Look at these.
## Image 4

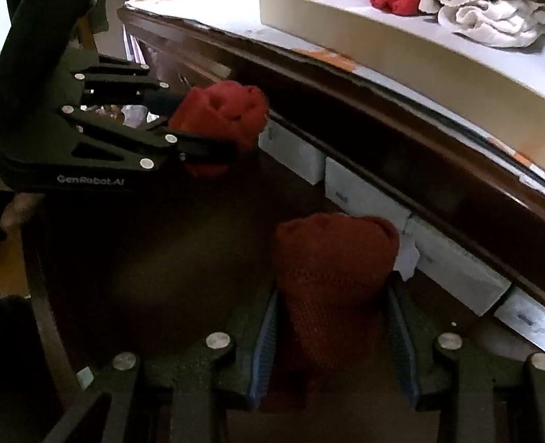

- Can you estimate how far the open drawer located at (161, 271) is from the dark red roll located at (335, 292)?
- roughly 20.9 cm
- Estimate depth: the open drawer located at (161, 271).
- 26.9 cm, roughly.
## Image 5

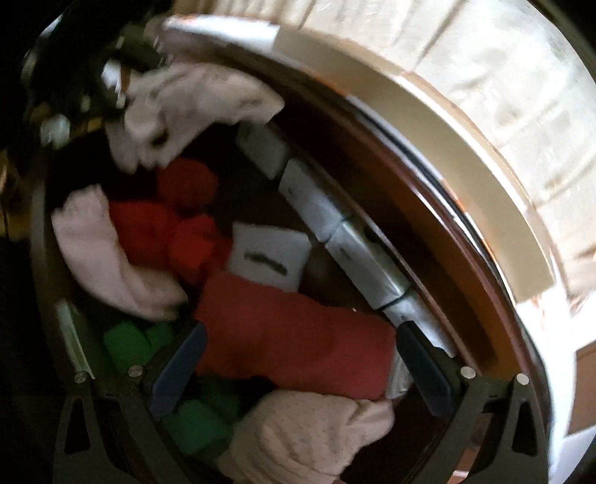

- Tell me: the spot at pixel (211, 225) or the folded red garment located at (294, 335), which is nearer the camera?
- The folded red garment located at (294, 335) is closer to the camera.
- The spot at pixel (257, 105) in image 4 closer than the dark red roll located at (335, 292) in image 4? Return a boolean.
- False
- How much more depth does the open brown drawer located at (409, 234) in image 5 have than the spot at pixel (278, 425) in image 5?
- 3.4 cm behind.
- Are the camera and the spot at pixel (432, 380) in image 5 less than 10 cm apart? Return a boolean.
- True
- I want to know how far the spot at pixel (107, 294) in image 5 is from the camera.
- Roughly 10.6 cm from the viewpoint.
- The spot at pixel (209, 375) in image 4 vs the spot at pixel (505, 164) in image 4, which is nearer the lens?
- The spot at pixel (209, 375) in image 4 is in front.
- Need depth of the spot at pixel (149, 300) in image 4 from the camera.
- It's about 25.1 cm away.
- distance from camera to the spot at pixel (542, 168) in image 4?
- Depth: 9.3 cm.
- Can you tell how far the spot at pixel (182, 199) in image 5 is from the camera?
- I'd say 19.5 cm.
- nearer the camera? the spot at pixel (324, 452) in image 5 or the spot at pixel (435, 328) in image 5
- The spot at pixel (324, 452) in image 5 is closest.
